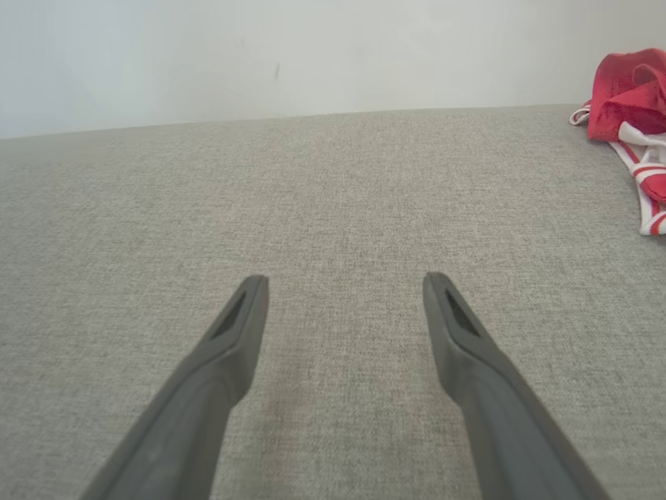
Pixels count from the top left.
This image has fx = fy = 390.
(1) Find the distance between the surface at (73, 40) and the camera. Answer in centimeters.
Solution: 49
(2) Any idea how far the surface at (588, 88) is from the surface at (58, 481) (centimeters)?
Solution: 57
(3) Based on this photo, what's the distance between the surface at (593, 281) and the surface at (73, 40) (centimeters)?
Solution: 60
